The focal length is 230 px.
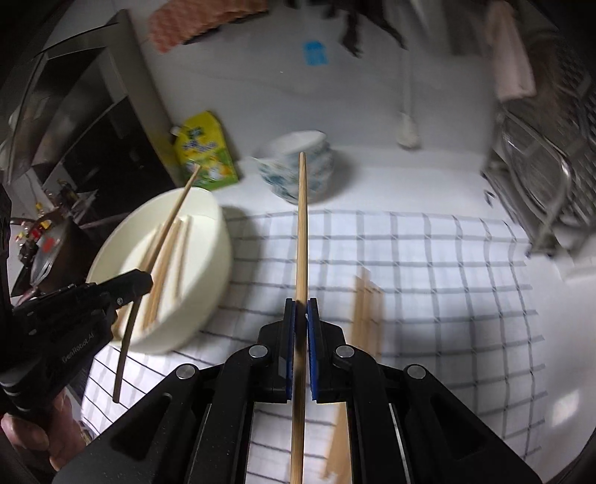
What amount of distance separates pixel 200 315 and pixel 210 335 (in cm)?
3.5

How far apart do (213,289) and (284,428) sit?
178 millimetres

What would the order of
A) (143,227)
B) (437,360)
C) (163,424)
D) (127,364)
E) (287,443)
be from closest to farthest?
(163,424) → (287,443) → (437,360) → (127,364) → (143,227)

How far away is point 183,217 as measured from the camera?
15.42 inches

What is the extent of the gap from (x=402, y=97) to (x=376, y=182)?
0.170 m

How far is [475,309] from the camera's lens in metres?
0.210

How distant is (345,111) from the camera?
0.347 metres

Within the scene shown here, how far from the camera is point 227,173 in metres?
0.453

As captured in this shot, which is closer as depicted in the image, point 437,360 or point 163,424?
point 163,424

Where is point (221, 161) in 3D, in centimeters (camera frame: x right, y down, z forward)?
(-16.5, -19.5, 43.6)

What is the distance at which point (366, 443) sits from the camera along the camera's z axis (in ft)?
0.131

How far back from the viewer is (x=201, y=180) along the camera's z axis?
463mm

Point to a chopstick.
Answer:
(303, 223)

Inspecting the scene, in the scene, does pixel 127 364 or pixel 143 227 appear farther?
pixel 143 227

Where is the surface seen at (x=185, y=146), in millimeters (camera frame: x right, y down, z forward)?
(-251, -237, 419)

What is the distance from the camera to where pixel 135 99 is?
0.279 metres

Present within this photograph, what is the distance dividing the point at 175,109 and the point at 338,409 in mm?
586

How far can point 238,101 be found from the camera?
35.5 cm
